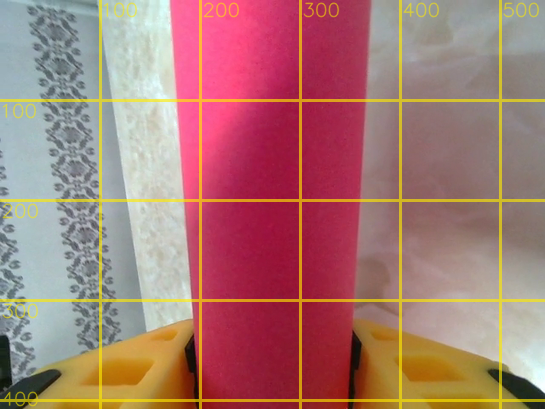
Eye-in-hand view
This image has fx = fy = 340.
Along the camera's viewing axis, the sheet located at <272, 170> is 63 millimeters out.
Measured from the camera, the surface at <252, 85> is 61 millimeters away.
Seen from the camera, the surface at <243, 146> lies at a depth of 63 millimeters.
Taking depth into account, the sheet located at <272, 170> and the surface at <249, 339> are 36 millimeters apart.
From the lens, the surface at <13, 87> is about 542 millimeters away.
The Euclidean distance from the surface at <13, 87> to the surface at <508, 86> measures 683 millimeters.
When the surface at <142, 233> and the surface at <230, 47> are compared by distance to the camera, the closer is the surface at <230, 47>.
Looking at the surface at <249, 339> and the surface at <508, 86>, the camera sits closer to the surface at <249, 339>.
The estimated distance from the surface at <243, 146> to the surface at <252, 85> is 11 millimeters.
